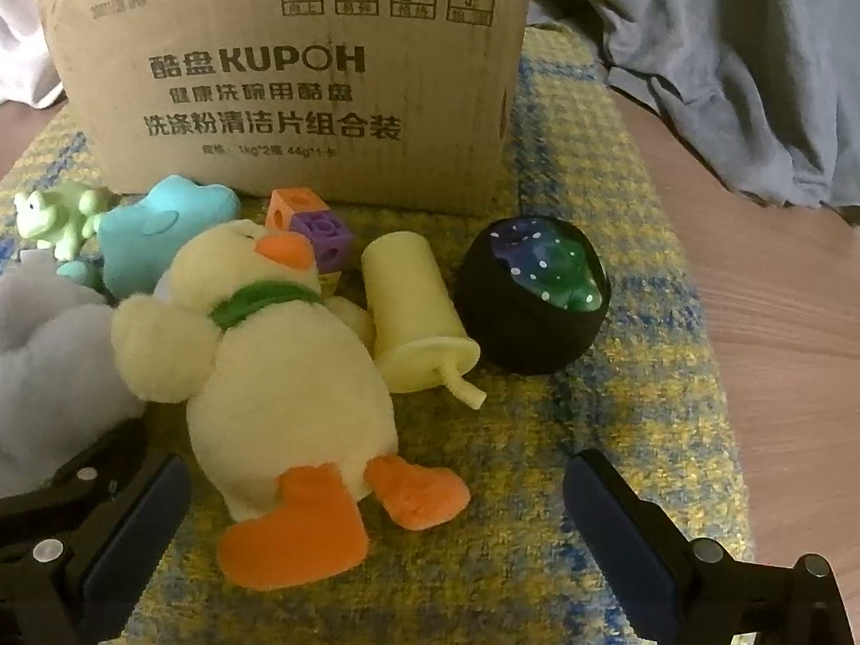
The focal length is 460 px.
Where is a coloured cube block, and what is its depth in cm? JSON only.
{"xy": [331, 238], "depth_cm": 18.3}
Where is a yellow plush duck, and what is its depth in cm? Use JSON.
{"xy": [289, 414], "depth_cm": 11.5}
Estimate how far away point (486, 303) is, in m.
0.157
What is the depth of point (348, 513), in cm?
10.8
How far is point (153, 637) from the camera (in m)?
0.123
